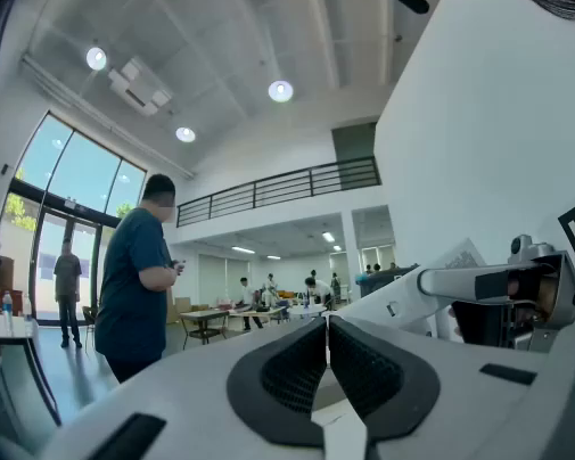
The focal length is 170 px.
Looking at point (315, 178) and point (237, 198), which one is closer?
point (315, 178)

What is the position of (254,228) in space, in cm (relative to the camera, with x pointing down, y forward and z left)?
(-4.0, 404.4, 76.7)

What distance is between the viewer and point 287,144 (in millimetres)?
4343

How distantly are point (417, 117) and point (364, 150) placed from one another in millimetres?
2396

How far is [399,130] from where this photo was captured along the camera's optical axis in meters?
1.830

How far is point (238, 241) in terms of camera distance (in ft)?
17.684

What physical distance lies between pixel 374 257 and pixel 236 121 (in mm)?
5793

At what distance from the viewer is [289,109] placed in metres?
4.320

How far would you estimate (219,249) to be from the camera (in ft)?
20.888

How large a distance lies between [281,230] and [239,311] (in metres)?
2.110

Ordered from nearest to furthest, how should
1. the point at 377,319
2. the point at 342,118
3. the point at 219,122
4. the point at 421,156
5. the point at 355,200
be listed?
the point at 377,319
the point at 421,156
the point at 355,200
the point at 342,118
the point at 219,122

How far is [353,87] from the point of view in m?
3.704

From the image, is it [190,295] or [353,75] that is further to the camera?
[190,295]

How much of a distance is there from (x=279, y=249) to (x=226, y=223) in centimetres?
209.1

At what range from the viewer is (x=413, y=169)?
162.8cm

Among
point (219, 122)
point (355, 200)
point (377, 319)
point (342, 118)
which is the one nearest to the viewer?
point (377, 319)

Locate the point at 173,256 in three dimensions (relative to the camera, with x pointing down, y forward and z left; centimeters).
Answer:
(78.4, 492.0, 346.5)

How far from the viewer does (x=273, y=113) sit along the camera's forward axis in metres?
4.492

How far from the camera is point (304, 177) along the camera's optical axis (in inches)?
152.57

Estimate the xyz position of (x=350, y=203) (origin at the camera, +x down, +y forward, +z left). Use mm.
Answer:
(-552, 3300, -1254)

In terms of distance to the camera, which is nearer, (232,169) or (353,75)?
(353,75)

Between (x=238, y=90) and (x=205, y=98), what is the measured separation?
2.934ft

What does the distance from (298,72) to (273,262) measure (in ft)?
18.787
